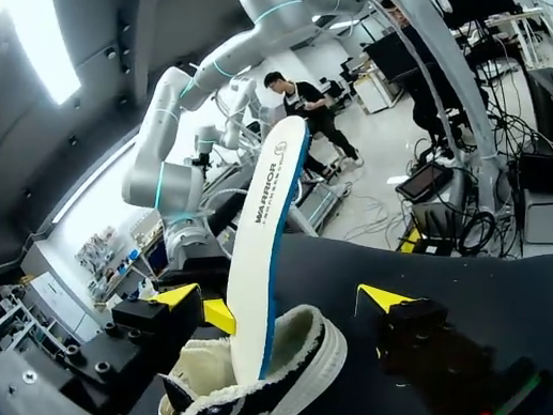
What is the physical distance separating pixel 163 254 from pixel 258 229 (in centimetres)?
430.5

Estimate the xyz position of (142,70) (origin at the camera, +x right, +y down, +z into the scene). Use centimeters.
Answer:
(-217.8, -223.1, 269.1)

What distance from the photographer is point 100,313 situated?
2.87 m

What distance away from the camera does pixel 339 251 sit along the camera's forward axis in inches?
12.21

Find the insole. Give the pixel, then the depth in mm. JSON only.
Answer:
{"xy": [262, 267], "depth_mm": 150}

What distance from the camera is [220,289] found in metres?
0.26

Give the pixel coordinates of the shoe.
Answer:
[258, 412]

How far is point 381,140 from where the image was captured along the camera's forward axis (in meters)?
2.50

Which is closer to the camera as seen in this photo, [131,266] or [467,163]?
[467,163]

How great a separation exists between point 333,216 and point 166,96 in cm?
172.2

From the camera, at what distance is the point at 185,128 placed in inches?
170.02

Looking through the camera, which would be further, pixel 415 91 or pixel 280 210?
pixel 415 91

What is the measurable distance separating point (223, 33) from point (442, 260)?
5.51 meters

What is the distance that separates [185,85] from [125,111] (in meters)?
4.56

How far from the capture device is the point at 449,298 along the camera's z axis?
0.14 m

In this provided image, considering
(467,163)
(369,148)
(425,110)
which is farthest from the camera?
(369,148)

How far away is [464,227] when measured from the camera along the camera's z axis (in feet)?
2.46

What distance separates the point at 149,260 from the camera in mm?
3701

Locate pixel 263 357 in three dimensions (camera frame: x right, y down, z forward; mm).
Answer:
(-9, 103, 130)
